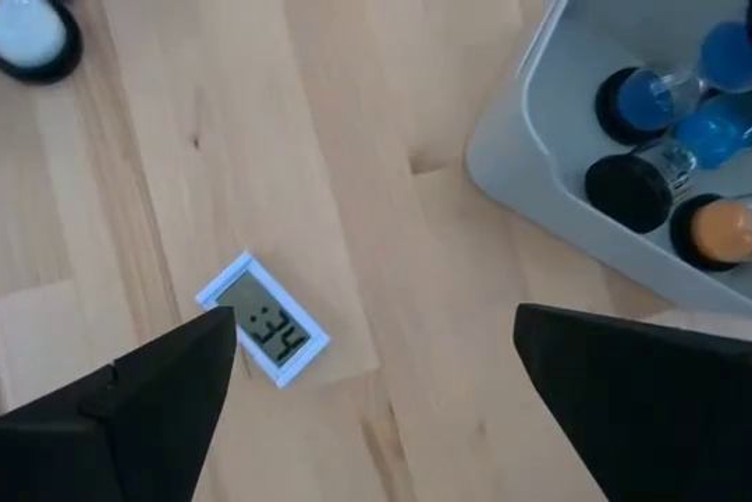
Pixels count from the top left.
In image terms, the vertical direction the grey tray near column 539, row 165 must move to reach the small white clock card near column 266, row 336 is down.
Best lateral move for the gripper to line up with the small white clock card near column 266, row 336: left.
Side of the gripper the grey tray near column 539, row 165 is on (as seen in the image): right
